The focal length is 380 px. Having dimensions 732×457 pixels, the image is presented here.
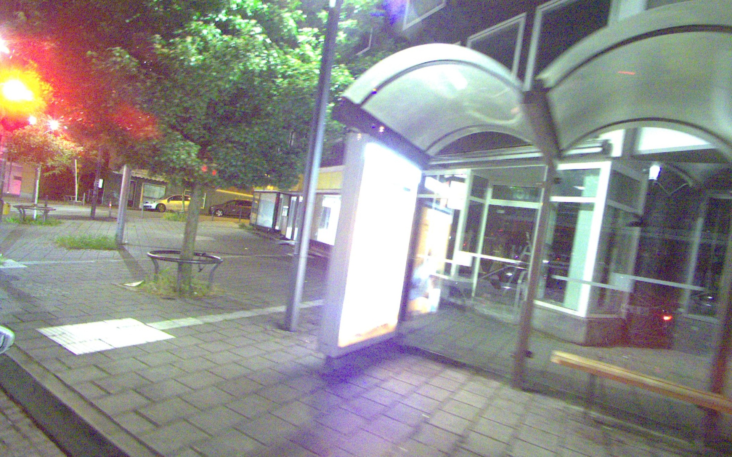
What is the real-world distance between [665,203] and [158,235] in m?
15.3

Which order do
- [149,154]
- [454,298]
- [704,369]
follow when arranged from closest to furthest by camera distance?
[149,154]
[704,369]
[454,298]

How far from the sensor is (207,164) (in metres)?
5.82

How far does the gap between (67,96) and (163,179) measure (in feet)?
5.23

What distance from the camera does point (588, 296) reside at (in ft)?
20.6

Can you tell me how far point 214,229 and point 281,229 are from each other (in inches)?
152

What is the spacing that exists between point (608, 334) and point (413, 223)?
14.9 feet

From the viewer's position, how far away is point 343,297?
7.65 m

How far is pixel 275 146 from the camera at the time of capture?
22.7 feet

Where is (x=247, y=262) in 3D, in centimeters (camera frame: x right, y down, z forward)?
(-340, 65, 1063)

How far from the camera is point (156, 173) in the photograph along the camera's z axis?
5806mm

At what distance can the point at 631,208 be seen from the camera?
6726 mm

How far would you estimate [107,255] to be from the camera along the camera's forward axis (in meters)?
9.10

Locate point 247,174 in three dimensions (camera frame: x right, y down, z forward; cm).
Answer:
(-198, -101, 617)

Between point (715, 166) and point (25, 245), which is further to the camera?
point (25, 245)

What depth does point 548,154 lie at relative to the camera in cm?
362

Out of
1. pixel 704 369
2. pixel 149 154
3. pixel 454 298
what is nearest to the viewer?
pixel 149 154

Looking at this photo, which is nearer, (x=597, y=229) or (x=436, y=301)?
(x=597, y=229)

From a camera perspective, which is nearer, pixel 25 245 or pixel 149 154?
pixel 149 154

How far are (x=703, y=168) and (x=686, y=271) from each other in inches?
69.6

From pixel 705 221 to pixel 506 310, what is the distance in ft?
12.1

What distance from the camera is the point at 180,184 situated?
5.83m

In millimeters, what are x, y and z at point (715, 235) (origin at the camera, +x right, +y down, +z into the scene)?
(7415, -70, 8027)
